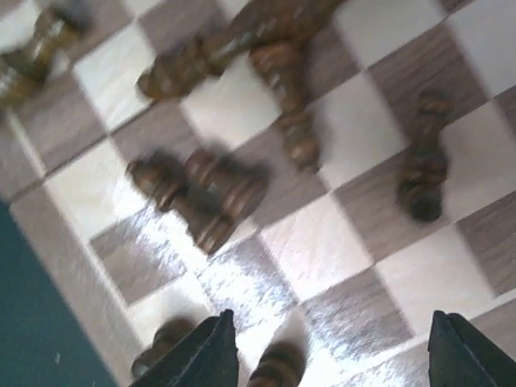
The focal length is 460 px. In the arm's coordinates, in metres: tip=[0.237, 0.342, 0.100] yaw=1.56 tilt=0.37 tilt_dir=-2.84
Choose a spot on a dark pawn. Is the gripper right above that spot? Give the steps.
Dark pawn: at (424, 168)
Where the gripper would land: (354, 255)
Gap right in the picture ≈ 0.023 m
Gap up in the picture ≈ 0.031 m
Picture right, in the arm's axes = (cos(yaw), sin(yaw)) = (cos(1.56), sin(1.56)) = (0.011, 1.000)
Picture up, in the arm's axes = (-sin(yaw), cos(yaw)) = (-1.000, 0.011)
Move = gap right · picture right + gap up · picture up = 0.023 · (0.011, 1.000) + 0.031 · (-1.000, 0.011) = (-0.031, 0.023) m
Goal = tip + move = (0.237, 0.342) + (-0.031, 0.023) = (0.206, 0.365) m
Distance to move = √((-0.031)² + 0.023²) = 0.039 m
Lined up (within 0.02 m)? 0.039 ≥ 0.02, so no
